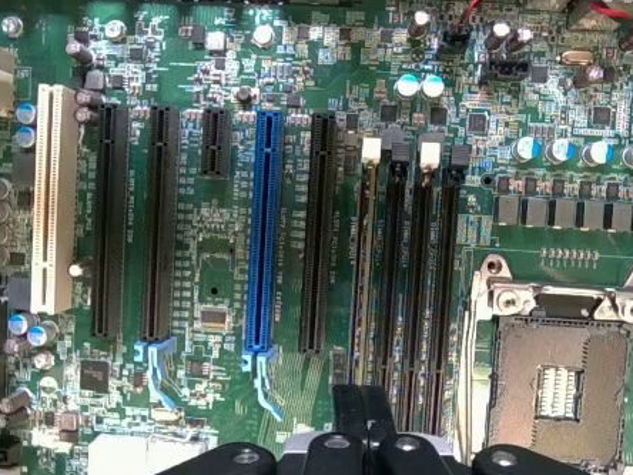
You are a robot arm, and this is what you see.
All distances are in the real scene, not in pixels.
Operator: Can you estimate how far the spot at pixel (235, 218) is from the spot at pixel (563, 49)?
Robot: 14.0 centimetres
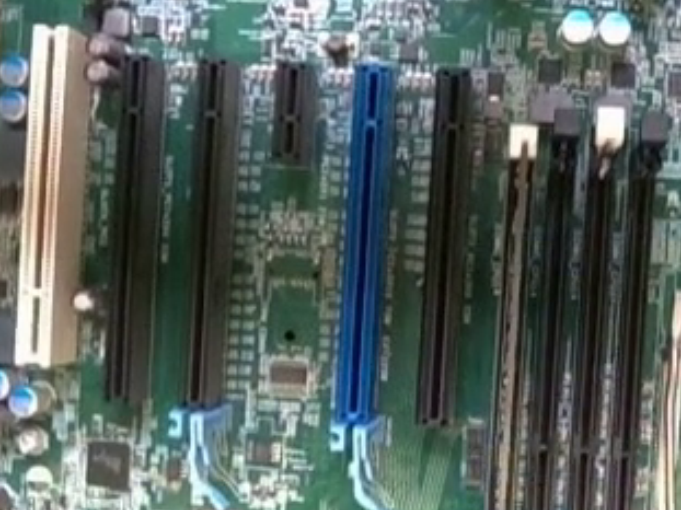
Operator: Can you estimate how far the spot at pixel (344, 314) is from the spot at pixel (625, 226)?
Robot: 7.4 centimetres
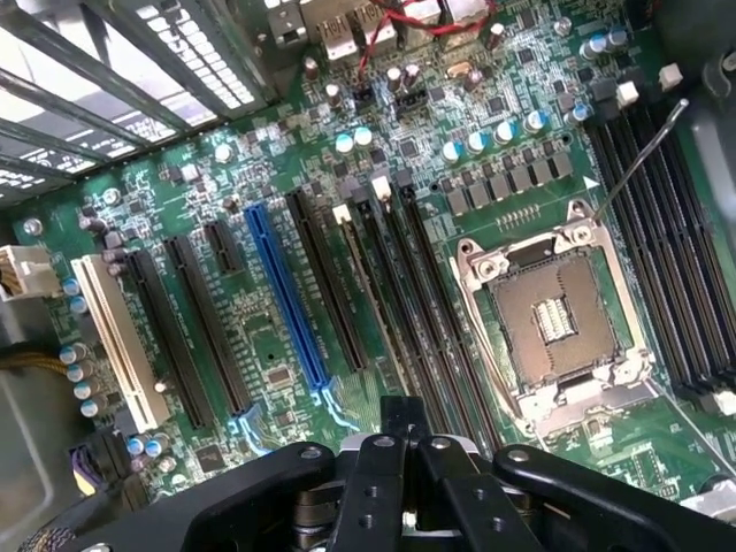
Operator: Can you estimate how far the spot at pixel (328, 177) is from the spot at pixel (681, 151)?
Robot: 16.6 centimetres
